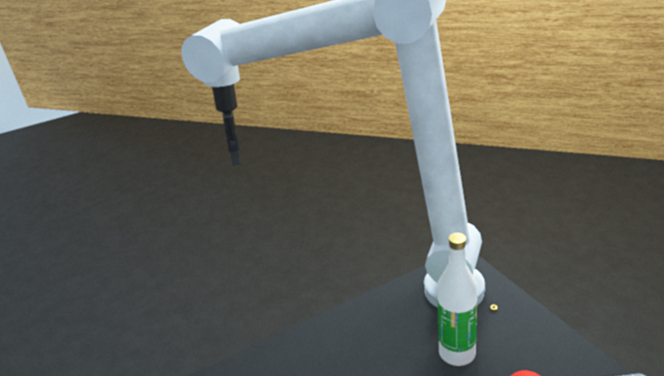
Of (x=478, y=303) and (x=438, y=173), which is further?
(x=478, y=303)

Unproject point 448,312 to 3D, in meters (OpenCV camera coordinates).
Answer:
(0.226, 0.241, 1.065)

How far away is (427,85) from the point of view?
1.02 m

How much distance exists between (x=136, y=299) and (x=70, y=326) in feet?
0.94

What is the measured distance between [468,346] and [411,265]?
1369 millimetres

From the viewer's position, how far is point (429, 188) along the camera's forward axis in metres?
1.14

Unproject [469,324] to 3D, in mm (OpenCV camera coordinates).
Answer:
(271, 268, 1078)

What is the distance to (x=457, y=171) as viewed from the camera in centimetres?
112.9

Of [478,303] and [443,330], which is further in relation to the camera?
[478,303]

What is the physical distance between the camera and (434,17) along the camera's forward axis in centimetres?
95.5

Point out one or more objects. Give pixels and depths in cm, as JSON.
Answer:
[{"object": "bottle", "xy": [457, 306], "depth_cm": 104.8}]

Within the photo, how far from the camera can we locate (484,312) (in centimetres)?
124.9

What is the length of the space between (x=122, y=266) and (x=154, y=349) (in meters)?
0.64

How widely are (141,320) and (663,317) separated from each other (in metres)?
2.10

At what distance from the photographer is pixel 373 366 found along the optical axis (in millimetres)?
1159

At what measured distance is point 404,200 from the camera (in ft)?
9.60

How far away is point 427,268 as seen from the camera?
1232mm
